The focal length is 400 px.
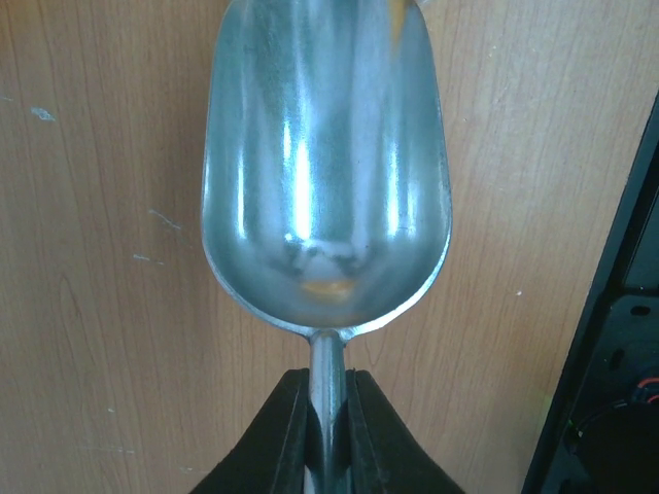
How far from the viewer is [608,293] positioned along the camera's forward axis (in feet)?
0.789

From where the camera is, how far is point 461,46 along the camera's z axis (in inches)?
7.75

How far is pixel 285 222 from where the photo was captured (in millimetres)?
121

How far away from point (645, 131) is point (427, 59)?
162 mm

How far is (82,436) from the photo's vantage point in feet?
0.997

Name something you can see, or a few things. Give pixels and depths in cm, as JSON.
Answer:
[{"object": "metal scoop", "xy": [324, 175], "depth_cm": 12.1}]

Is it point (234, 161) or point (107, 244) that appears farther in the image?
point (107, 244)

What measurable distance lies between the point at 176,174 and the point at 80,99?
0.208ft

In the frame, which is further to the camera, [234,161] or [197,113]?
[197,113]

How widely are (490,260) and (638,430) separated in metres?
0.131

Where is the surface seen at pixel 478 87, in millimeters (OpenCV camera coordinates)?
(77, -82, 203)

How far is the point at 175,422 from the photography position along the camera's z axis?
293 mm

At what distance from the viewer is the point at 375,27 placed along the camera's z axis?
11.4cm

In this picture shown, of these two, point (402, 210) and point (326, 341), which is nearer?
point (326, 341)

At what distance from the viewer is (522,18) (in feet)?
0.626

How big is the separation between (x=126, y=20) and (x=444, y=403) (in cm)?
29.5

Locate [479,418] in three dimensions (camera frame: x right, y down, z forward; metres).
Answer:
(0.106, 0.116, 0.275)

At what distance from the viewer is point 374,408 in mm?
71
